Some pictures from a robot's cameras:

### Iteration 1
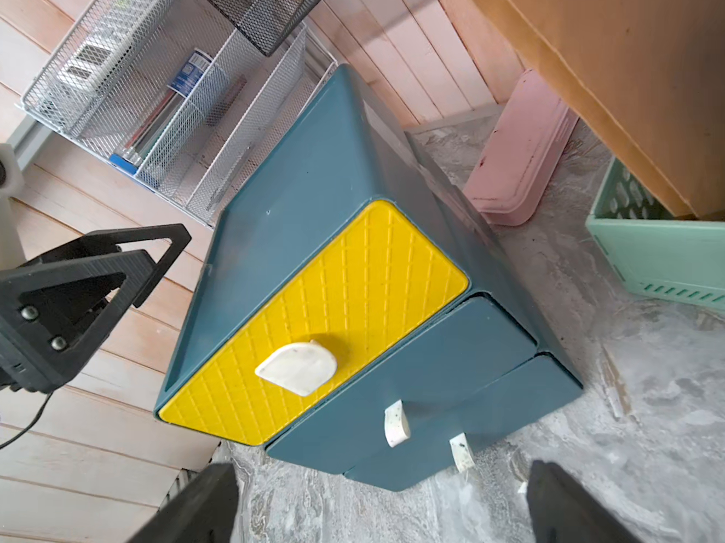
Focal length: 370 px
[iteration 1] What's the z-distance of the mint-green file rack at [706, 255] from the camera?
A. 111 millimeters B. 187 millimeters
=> B.
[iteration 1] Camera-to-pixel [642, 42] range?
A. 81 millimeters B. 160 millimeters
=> B.

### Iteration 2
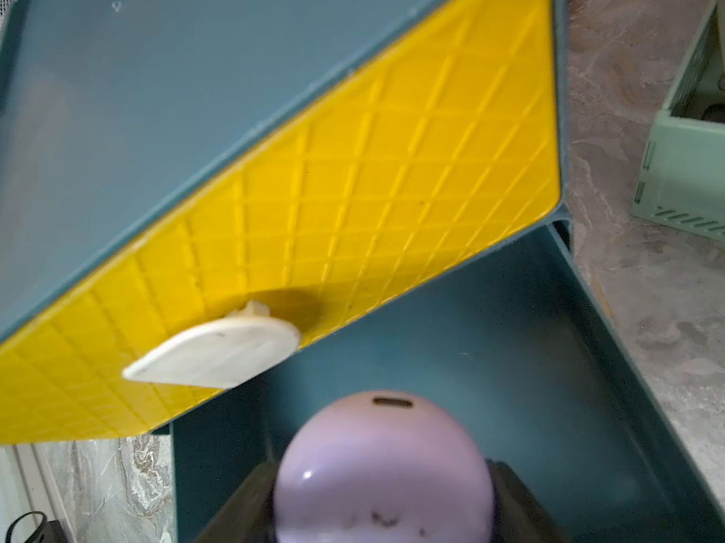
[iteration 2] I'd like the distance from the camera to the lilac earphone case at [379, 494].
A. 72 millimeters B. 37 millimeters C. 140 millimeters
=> A.

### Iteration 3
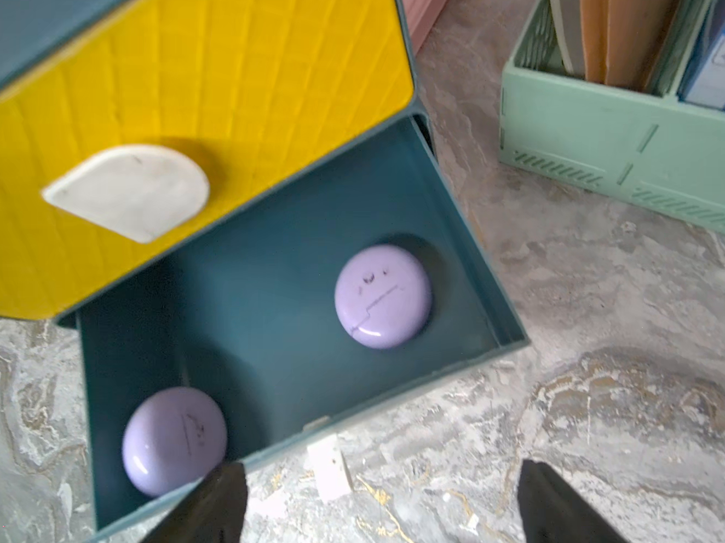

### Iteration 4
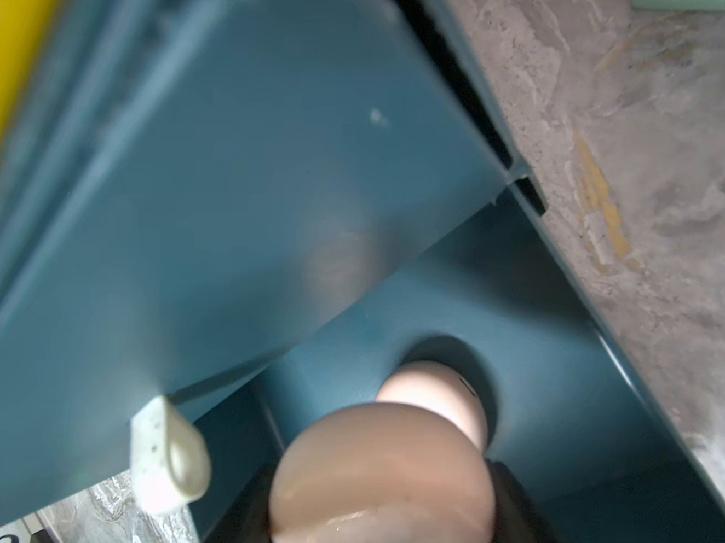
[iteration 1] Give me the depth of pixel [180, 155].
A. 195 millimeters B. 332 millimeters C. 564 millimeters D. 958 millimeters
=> C.

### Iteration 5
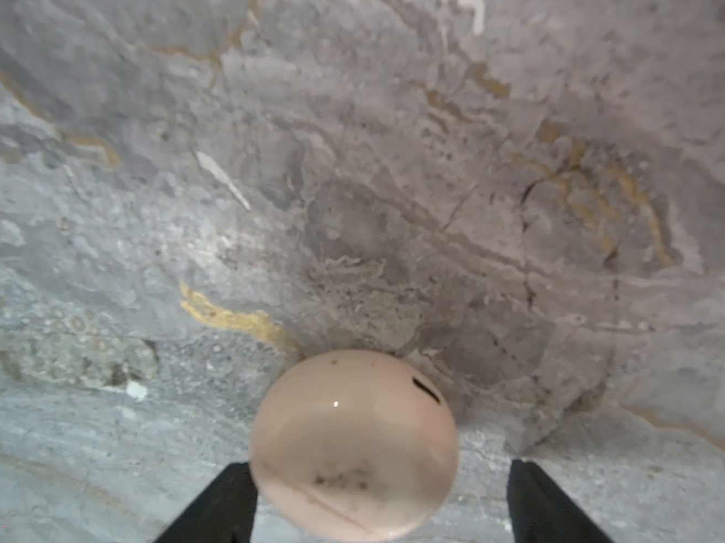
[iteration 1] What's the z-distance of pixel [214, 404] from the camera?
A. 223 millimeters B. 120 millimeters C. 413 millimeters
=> A.
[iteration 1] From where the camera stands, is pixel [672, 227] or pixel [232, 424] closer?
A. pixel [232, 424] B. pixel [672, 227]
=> B.
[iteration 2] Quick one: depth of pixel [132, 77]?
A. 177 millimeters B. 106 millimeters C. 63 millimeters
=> B.
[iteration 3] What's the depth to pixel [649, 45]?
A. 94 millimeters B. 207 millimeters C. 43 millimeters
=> B.
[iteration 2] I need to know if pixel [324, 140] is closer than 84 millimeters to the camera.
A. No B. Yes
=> B.
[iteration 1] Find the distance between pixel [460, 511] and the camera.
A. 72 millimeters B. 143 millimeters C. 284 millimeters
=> C.
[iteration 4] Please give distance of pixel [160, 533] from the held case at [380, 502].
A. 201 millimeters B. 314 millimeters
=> B.
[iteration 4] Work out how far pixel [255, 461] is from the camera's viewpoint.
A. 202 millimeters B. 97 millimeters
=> A.
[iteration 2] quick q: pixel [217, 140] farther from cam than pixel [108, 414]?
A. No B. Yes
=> A.
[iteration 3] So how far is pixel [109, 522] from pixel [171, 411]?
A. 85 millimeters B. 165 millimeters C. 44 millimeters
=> C.
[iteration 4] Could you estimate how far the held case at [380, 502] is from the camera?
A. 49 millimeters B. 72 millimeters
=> B.
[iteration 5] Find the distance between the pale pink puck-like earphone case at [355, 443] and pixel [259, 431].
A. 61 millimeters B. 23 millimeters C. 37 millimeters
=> B.
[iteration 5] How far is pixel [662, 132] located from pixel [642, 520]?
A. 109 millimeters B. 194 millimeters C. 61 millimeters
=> A.
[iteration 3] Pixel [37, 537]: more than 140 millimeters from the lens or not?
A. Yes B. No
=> A.
